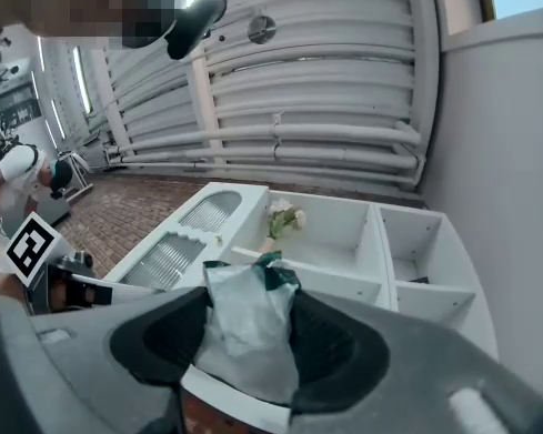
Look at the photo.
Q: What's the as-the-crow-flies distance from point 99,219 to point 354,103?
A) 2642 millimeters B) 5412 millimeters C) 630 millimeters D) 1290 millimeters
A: A
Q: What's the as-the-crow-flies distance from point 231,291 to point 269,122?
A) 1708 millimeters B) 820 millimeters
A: A
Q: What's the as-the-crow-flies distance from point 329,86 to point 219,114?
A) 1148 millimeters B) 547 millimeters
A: A
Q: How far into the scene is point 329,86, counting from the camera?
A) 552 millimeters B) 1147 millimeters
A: B
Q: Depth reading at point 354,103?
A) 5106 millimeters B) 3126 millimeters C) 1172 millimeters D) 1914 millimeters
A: C
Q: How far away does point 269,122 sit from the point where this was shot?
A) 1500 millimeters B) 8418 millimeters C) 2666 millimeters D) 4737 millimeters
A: A
